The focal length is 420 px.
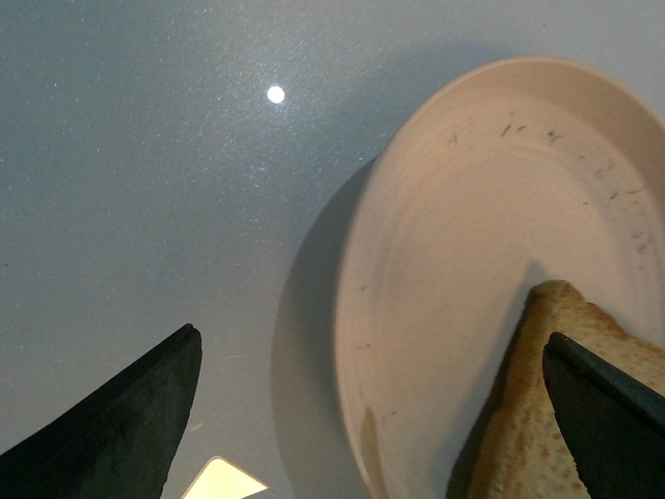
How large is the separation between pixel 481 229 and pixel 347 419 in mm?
104

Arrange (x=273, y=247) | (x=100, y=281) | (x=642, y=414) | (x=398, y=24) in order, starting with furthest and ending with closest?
(x=398, y=24)
(x=273, y=247)
(x=100, y=281)
(x=642, y=414)

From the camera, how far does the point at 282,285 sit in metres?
0.151

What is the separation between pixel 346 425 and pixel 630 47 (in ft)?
0.895

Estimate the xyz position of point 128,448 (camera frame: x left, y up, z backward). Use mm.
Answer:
(36, -34, -72)

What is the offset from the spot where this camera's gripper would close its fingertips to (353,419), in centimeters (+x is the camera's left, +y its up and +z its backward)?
(0.2, -3.1, -3.0)

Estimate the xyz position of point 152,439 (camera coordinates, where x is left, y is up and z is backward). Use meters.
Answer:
(0.035, -0.035, -0.079)

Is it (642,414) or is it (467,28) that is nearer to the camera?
(642,414)

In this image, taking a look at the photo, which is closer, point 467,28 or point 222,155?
point 222,155

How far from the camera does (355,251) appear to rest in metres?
0.147

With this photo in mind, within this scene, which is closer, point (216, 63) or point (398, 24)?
point (216, 63)

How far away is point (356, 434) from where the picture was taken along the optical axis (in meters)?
0.130

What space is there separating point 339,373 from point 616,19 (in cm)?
26.7

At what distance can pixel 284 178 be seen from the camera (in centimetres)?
15.6

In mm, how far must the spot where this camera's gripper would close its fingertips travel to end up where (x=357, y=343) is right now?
50

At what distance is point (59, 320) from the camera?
0.126 m

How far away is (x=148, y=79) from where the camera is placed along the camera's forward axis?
14.1cm

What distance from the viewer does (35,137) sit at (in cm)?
12.8

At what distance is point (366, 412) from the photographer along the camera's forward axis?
0.148 m

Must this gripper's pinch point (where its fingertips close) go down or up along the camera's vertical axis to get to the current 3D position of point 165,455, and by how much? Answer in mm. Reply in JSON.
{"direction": "down", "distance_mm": 20}

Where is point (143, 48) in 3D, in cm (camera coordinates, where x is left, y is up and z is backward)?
(6.5, 7.1, -14.2)

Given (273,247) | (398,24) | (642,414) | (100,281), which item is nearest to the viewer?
(642,414)

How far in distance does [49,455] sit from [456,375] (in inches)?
5.72

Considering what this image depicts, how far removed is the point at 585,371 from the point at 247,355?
10.1cm

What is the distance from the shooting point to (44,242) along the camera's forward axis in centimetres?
12.6

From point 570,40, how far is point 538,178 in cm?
9.0

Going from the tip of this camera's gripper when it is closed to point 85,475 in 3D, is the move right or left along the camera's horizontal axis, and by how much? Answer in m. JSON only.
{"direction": "left", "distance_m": 0.046}
